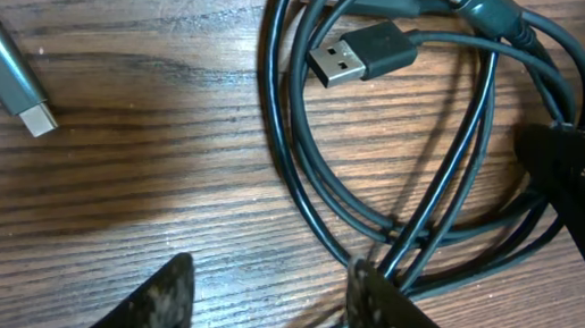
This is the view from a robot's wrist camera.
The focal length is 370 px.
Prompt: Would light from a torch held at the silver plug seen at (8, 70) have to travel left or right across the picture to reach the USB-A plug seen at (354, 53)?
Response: Right.

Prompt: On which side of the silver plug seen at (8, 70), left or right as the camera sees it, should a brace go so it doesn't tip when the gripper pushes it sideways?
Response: Left.

